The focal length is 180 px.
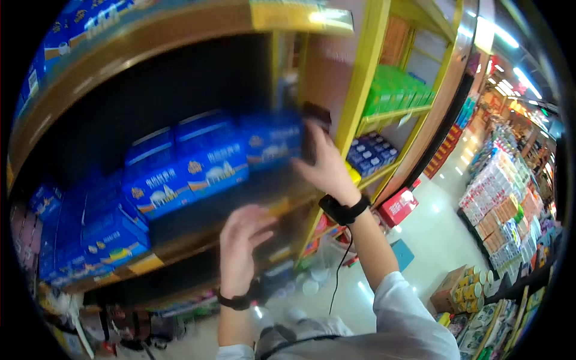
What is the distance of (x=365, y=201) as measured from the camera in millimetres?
302

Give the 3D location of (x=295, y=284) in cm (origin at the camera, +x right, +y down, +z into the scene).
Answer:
(5.5, 73.2, 114.8)

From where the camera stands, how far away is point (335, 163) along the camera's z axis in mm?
313

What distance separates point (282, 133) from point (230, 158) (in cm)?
12.0

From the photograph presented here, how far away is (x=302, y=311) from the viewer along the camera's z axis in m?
1.071

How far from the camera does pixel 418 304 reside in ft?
0.666

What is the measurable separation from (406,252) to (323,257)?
28.62 inches

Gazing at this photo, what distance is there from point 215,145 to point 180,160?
0.073m

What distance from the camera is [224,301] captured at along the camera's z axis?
24.7 cm

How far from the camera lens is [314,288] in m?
1.168

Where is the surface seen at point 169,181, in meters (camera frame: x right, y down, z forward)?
(-0.223, 0.003, 0.297)

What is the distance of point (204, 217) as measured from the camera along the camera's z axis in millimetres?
358

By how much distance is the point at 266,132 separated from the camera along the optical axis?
366mm

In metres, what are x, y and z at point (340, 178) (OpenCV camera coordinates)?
(0.089, -0.002, 0.308)

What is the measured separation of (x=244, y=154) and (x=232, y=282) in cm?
23.8

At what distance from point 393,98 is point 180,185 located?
472 mm

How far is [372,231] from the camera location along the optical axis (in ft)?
0.999
